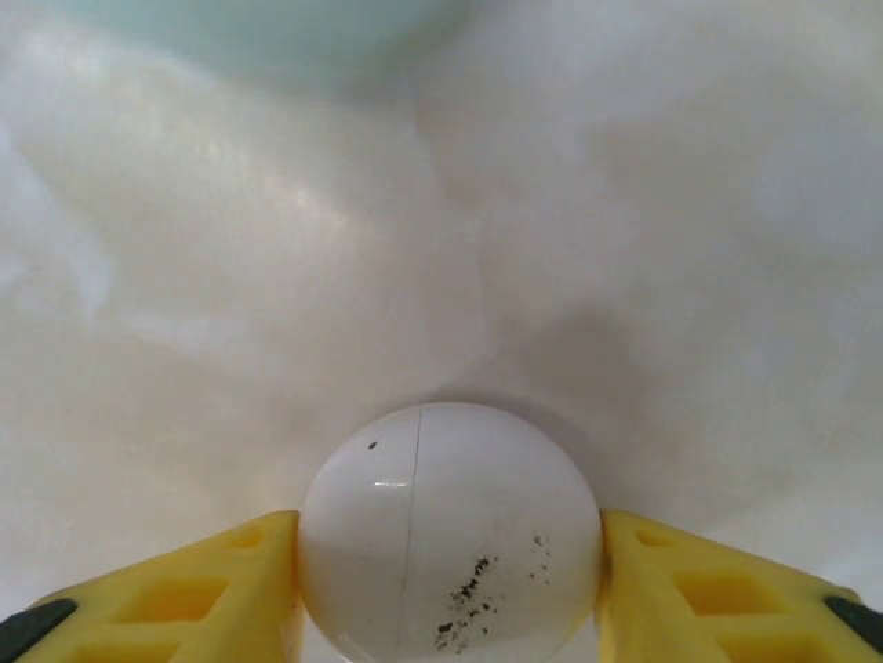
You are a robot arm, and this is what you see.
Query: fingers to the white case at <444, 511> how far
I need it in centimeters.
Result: 2.0 cm
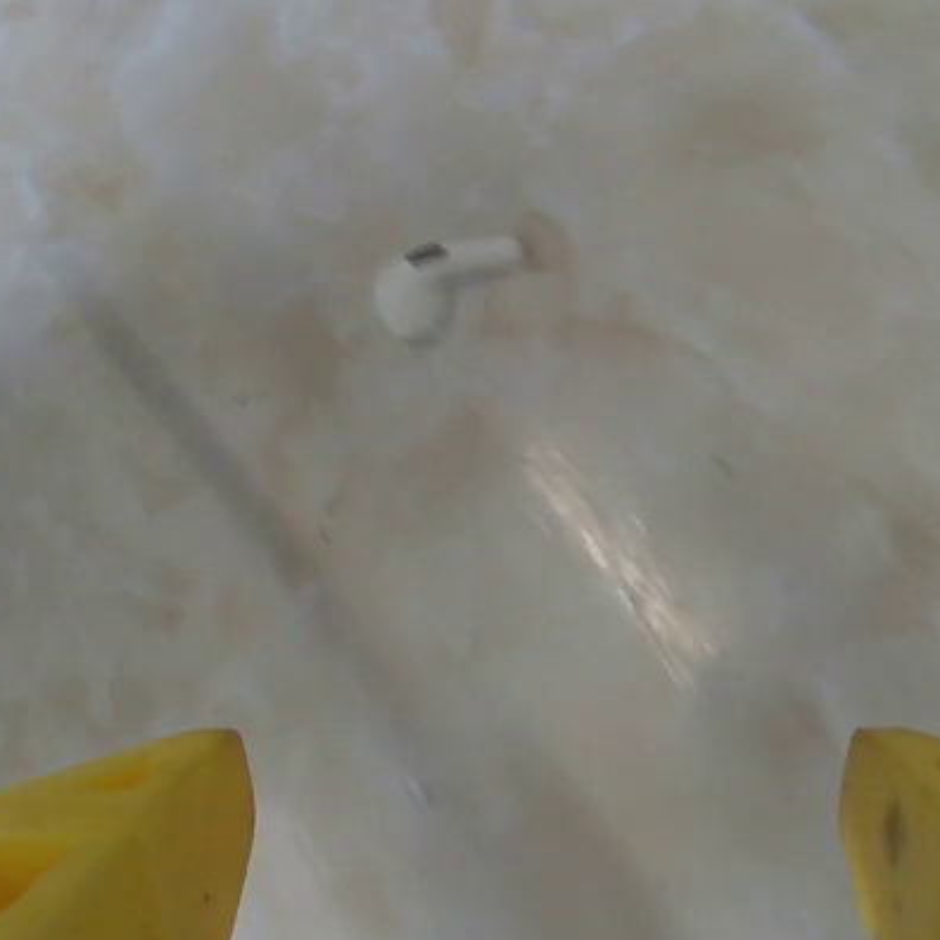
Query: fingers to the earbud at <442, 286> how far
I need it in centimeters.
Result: 12.3 cm
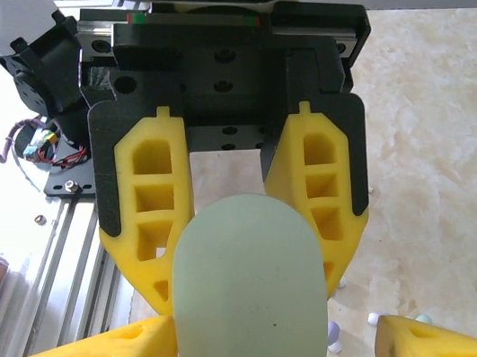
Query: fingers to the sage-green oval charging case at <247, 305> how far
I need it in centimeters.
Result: 1.6 cm
